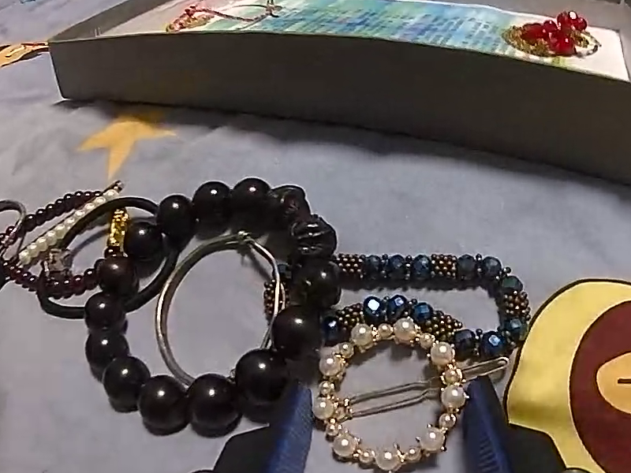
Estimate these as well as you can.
the round pearl hair clip at <388, 456> aperture needed ... 36 millimeters
distance from the shallow grey box at <568, 119> to the round pearl hair clip at <388, 456> ... 110 millimeters
